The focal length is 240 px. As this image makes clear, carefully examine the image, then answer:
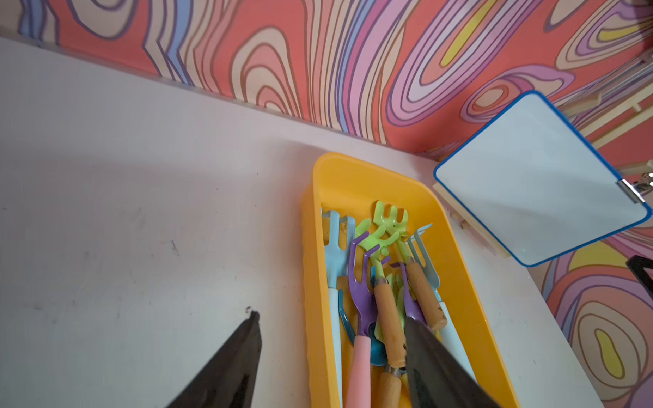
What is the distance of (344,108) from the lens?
451mm

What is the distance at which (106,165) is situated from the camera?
0.229 meters

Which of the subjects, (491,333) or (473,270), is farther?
(473,270)

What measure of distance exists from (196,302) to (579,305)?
849 millimetres

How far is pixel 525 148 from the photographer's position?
0.416 meters

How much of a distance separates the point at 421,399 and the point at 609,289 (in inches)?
31.22

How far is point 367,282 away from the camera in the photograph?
30.0cm

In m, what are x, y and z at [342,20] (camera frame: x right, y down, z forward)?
(0.022, -0.238, 0.324)

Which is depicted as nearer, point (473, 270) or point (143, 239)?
point (143, 239)

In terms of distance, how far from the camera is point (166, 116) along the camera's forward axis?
285mm

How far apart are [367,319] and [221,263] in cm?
17.0

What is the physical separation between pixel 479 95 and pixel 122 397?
0.689 meters

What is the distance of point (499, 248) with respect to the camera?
514 mm

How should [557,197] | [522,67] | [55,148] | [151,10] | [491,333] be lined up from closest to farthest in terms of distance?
[55,148] < [151,10] < [491,333] < [557,197] < [522,67]

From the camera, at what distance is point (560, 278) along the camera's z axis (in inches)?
24.28

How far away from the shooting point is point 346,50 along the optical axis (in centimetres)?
36.0

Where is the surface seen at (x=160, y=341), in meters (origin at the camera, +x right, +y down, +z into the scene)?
(-0.132, 0.102, 0.193)
